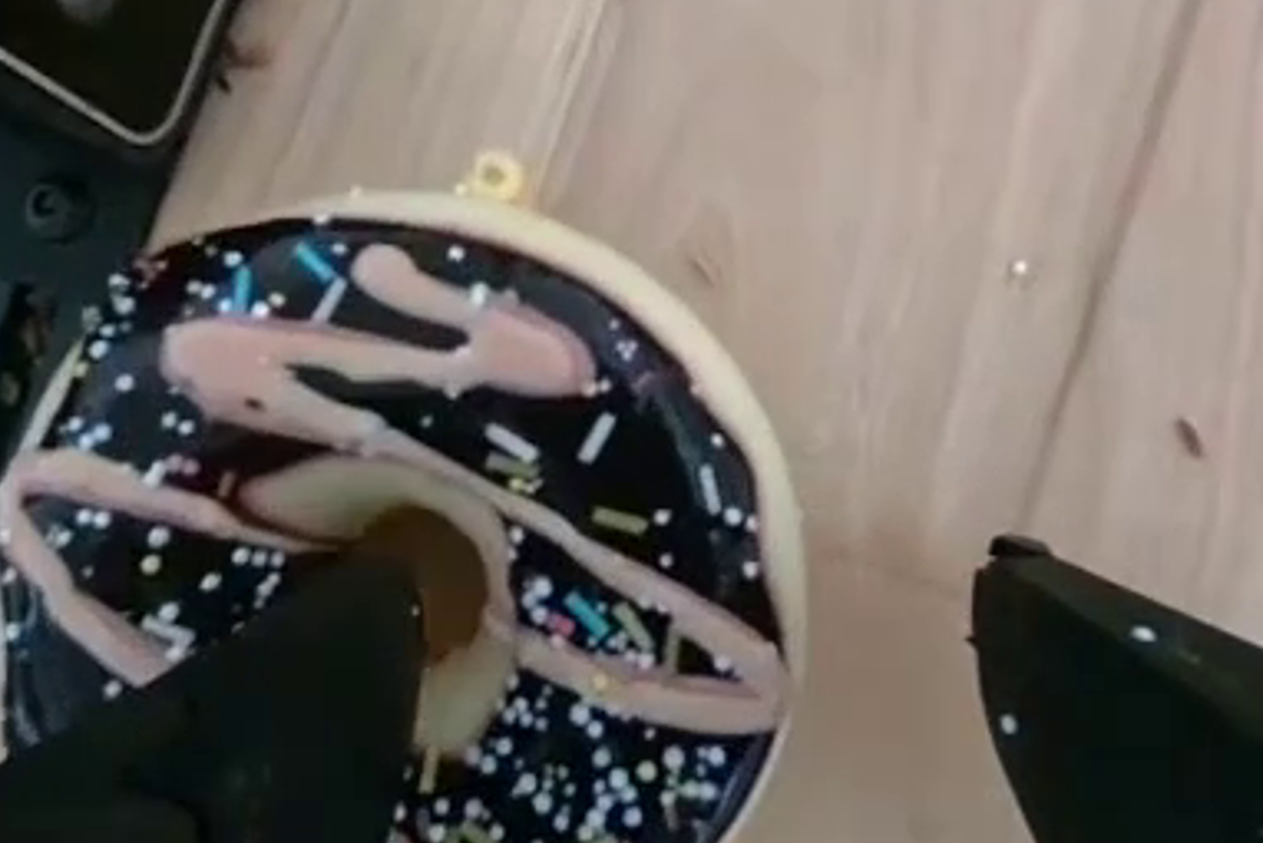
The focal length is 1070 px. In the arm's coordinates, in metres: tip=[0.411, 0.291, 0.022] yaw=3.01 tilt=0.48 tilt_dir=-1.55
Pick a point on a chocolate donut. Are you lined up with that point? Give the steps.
Chocolate donut: pixel (398, 563)
Spot straight below the gripper: (697, 578)
Offset right in the image ≈ -0.027 m
Offset up in the image ≈ 0.001 m
Image right, in the arm's axes = (cos(yaw), sin(yaw)) = (cos(3.01), sin(3.01)) = (-0.991, 0.131)
Image up, in the arm's axes = (-sin(yaw), cos(yaw)) = (-0.131, -0.991)
Move = offset right * image right + offset up * image up = -0.027 * (-0.991, 0.131) + 0.001 * (-0.131, -0.991) = (0.027, -0.005) m
New position = tip + move = (0.411, 0.291) + (0.027, -0.005) = (0.438, 0.286) m
Length of the move = sqrt(0.027^2 + (-0.005)^2) = 0.027 m
Lined up (within 0.02 m)? 0.027 >= 0.02, so no
